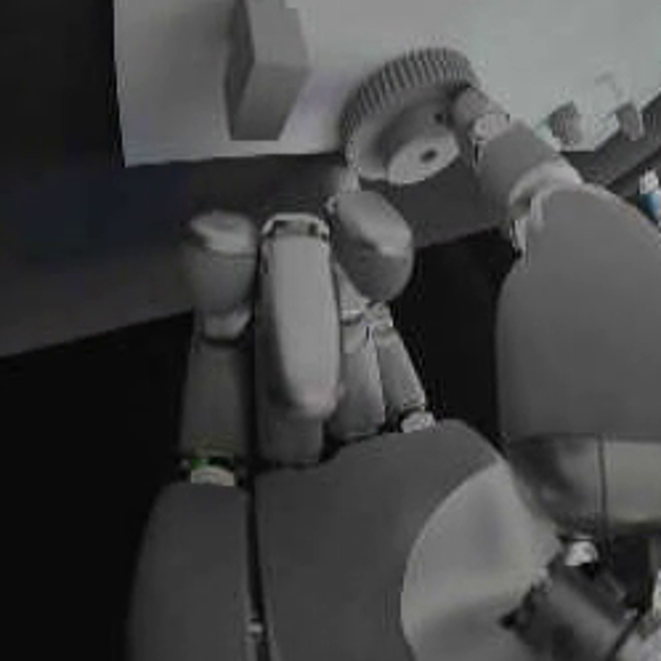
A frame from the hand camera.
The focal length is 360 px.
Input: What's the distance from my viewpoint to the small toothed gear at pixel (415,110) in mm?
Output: I'd say 115 mm.
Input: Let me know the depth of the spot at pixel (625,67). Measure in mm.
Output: About 143 mm.
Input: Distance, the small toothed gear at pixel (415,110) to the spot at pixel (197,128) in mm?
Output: ~75 mm
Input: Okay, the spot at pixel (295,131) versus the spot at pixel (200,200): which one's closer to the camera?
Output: The spot at pixel (295,131) is nearer.
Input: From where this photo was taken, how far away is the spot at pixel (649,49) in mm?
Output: 129 mm, roughly.
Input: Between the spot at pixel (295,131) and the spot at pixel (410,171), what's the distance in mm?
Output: My estimate is 51 mm.
